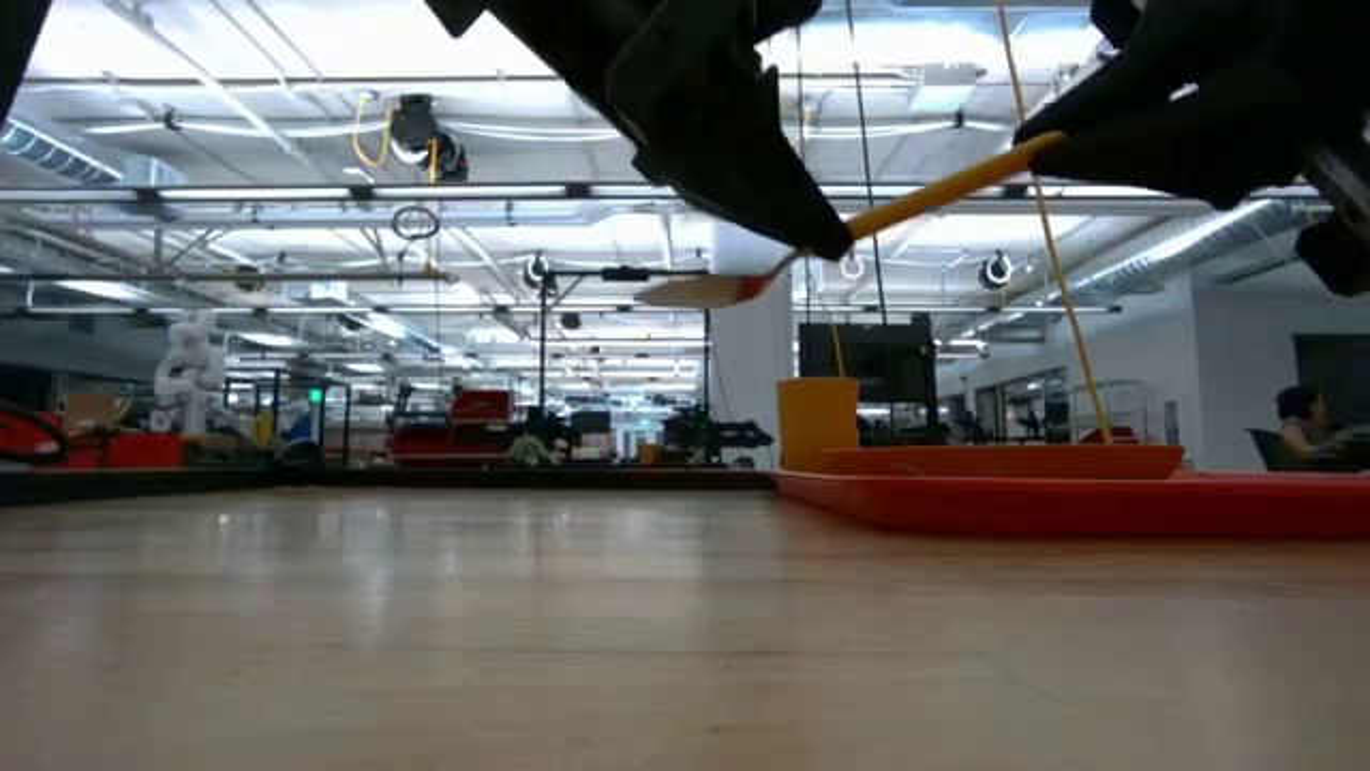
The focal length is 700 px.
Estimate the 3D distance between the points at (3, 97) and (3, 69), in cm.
1.5
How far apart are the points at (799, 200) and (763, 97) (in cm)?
4.4
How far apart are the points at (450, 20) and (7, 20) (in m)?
0.27
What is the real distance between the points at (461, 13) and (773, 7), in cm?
14.2
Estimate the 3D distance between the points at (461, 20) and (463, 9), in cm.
0.6
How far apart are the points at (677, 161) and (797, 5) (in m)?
0.09
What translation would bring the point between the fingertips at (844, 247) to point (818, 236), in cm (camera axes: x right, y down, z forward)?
-1.3, -0.2, -1.1
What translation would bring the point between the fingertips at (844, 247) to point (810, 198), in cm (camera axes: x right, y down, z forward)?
-1.8, -1.8, -1.5
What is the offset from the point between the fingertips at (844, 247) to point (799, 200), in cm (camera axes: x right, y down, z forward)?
-2.2, -1.7, -1.6
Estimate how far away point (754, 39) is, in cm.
32.3
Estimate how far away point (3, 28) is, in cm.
37.7
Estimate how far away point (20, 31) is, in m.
0.38
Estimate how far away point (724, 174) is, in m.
0.29
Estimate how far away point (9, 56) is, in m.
0.38
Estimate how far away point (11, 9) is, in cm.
37.7
